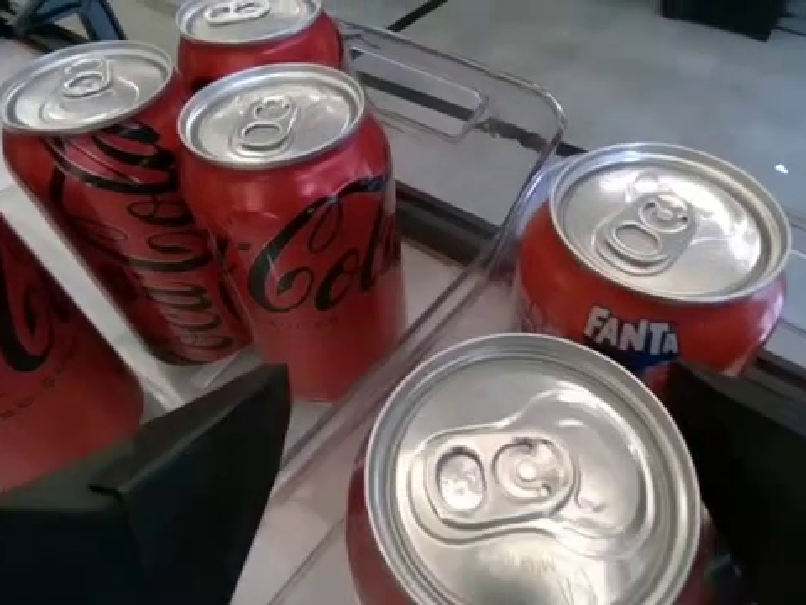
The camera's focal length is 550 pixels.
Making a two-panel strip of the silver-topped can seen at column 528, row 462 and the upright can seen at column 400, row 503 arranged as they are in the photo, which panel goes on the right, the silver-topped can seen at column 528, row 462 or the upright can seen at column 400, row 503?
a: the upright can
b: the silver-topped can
b
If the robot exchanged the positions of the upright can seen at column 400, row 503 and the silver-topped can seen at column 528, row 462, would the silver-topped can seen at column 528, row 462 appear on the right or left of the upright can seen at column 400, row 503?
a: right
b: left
b
